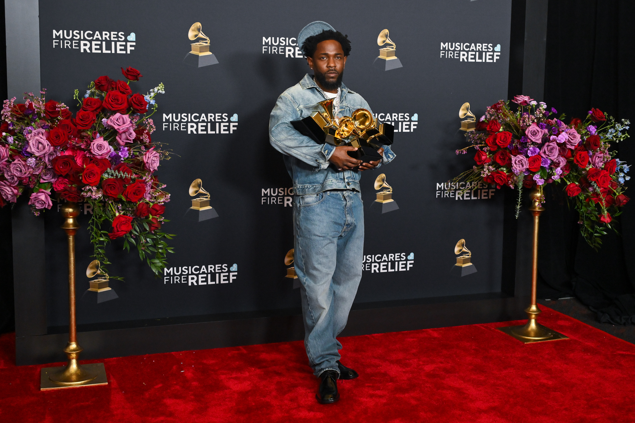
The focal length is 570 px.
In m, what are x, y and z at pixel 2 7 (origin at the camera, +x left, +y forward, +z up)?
(1.86, 3.34, 1.20)

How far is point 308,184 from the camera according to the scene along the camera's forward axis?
2.79 m

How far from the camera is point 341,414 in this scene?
2.61 metres

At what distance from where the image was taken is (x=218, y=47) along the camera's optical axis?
11.2ft

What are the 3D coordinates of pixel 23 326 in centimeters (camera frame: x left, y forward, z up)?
(162, 312, -64)

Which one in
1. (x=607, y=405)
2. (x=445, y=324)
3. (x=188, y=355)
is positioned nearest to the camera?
(x=607, y=405)

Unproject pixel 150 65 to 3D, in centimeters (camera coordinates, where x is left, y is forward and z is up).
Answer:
(97, 330, 85)

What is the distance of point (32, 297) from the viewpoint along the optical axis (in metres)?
3.13

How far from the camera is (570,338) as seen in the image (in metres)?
3.70

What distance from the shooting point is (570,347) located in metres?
3.53

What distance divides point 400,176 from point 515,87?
1.05m

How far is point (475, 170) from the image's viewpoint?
3.71 m

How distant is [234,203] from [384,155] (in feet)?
3.64

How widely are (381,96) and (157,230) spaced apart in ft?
5.51

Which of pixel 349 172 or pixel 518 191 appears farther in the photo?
pixel 518 191

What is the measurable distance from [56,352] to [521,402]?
2509 millimetres

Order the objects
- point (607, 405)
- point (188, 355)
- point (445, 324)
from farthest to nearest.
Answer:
1. point (445, 324)
2. point (188, 355)
3. point (607, 405)

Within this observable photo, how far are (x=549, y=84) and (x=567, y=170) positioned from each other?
4.60 ft

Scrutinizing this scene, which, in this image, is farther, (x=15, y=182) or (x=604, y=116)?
(x=604, y=116)

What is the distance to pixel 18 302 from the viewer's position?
3102 mm

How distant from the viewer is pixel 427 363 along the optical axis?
3236 millimetres

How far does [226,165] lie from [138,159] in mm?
685

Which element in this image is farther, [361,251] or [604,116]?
[604,116]
